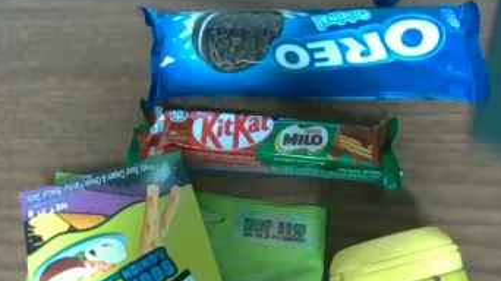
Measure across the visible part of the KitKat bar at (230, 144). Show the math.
Real size ≈ 13.5 cm
Opposite edges: (133, 140), (393, 153)
Size in the image = √((393 - 133)² + (153 - 140)²) = 260 px
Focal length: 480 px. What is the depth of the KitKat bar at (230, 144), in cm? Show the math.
Depth = focal length × real size / size in the image = 480 × 13.5 / 260 = 24.9 cm
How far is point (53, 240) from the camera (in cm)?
21.2
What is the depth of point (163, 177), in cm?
22.6
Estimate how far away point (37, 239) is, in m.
0.213
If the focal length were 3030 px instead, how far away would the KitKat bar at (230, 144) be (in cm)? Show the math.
Depth = focal length × real size / size in the image = 3030 × 13.5 / 260 = 157.3 cm
